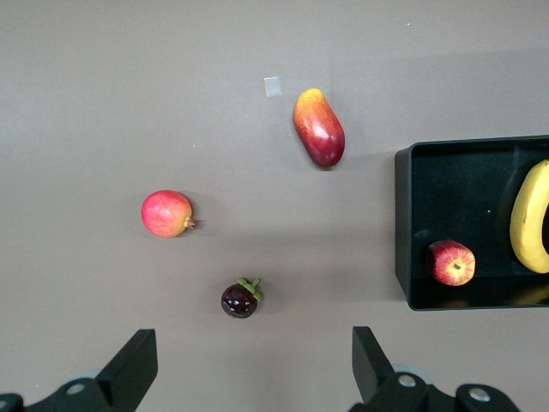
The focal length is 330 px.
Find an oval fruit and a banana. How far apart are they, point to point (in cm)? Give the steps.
Oval fruit: at (319, 129), depth ≈ 48.5 cm
Banana: at (530, 205), depth ≈ 50.5 cm
Difference across the image ≈ 34.5 cm
Depth difference = 50.5 − 48.5 = 2.0 cm
Distance = √(difference across the image² + depth difference²) = √(34.5² + 2.0²) = 34.6 cm
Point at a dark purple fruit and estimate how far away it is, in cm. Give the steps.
Pixel: (241, 299)
Edge pixels: (241, 278), (241, 318)
Apparent span = 318 − 278 = 40 px
Real span ≈ 6.5 cm
Distance from the camera = focal length × real span ÷ apparent span = 330 × 6.5 ÷ 40 = 53.6 cm
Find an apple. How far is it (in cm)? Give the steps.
Pixel: (449, 259)
Edge pixels: (450, 239), (450, 285)
Apparent span = 285 − 239 = 46 px
Real span ≈ 7.1 cm
Distance from the camera = focal length × real span ÷ apparent span = 330 × 7.1 ÷ 46 = 50.9 cm
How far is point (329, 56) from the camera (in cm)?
51.8
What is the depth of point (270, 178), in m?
0.554
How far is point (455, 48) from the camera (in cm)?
50.6
